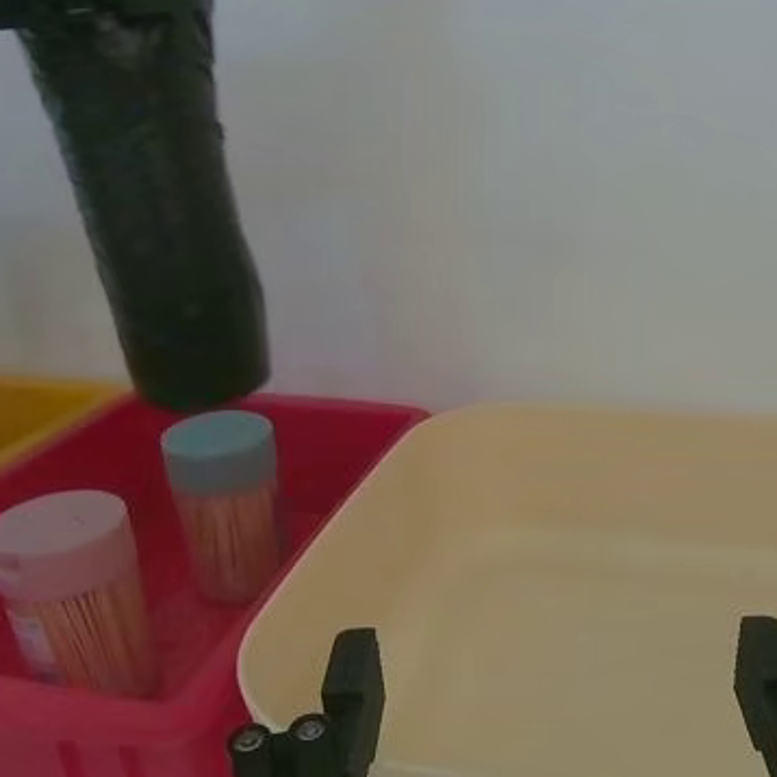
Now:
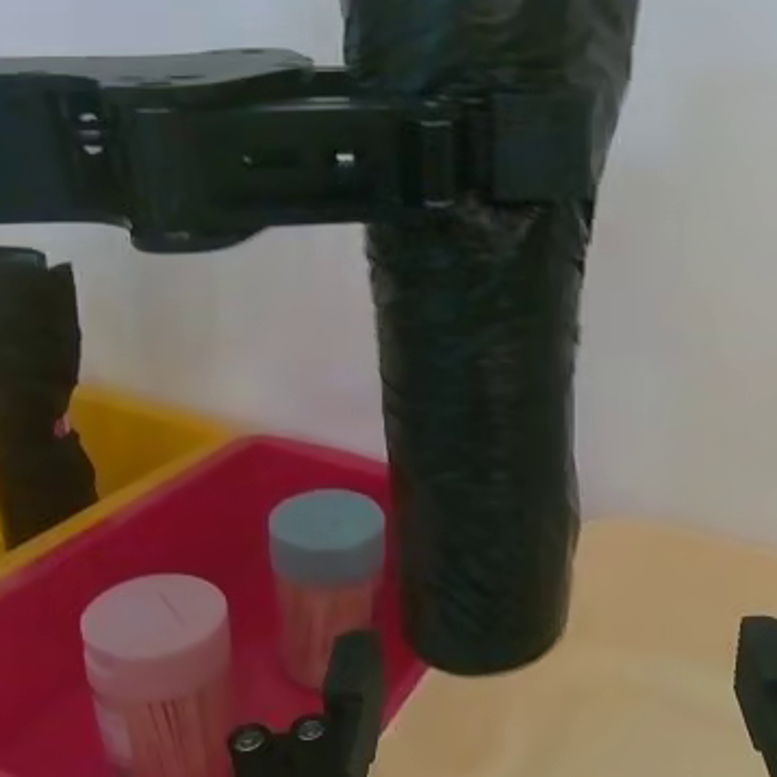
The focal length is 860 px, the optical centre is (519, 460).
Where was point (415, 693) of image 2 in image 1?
[312, 546]
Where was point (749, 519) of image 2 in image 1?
[612, 388]
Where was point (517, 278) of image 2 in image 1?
moved
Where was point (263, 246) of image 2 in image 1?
hidden
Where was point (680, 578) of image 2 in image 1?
[558, 451]
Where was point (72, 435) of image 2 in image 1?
out of view
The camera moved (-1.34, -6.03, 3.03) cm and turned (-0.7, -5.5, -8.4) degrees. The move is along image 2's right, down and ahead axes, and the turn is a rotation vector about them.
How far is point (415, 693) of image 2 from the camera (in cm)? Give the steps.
Same point in image 1: (312, 546)
Lens distortion: small
Without the rotation = (312, 546) rotated by (0.7, 5.5, 8.4) degrees = (388, 509)
Shift in y = 509 - 693 = -184 px
Pixels from centre = 509 - 460 = 49 px
Depth = (focal length * move down - pixels from centre * move ahead) / shift = (860 * (-6.03) - 49 * 3.03) / (-184) = (-5185.8 - 148.47) / (-184) = -5334.27 / (-184) = 29.0 cm
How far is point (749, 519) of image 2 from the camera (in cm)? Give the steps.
Same point in image 1: (612, 388)
Lens distortion: small
Without the rotation = (612, 388) rotated by (0.7, 5.5, 8.4) degrees = (707, 397)
Shift in y = 397 - 519 = -122 px
Pixels from centre = 397 - 460 = -63 px
Depth = (focal length * move down - pixels from centre * move ahead) / shift = (860 * (-6.03) - (-63) * 3.03) / (-122) = (-5185.8 - (-190.89)) / (-122) = -4994.91 / (-122) = 40.9 cm
